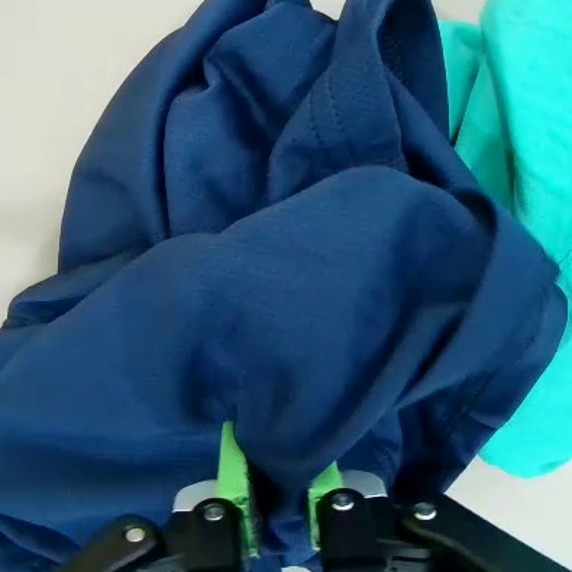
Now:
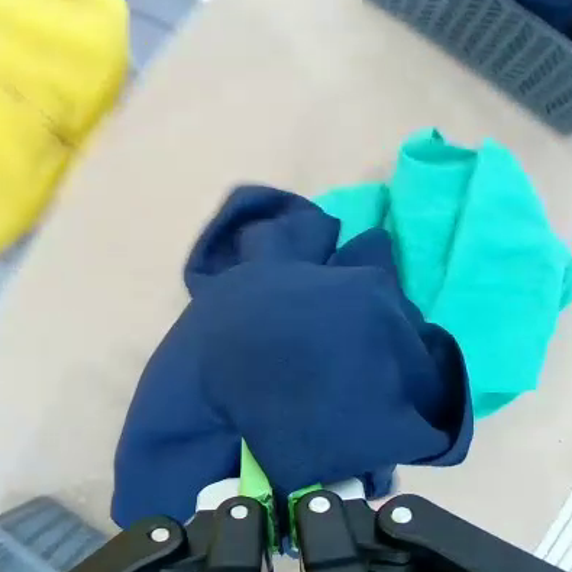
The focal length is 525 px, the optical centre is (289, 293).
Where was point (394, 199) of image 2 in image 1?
[504, 57]
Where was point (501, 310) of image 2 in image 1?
out of view
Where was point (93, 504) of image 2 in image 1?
out of view
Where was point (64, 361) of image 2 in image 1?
out of view
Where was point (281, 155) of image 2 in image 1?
out of view
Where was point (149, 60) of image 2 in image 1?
out of view
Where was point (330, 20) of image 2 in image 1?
out of view
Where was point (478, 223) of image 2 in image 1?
out of view
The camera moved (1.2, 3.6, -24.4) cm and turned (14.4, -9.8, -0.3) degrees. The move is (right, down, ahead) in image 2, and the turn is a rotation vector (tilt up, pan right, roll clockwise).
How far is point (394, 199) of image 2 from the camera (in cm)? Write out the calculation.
In image 1: (504, 57)
Lens distortion: too large to triangulate
Depth ≈ 38.5 cm
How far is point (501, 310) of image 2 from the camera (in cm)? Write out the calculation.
In image 1: out of view, so can't triangulate
Depth ≈ 36.9 cm
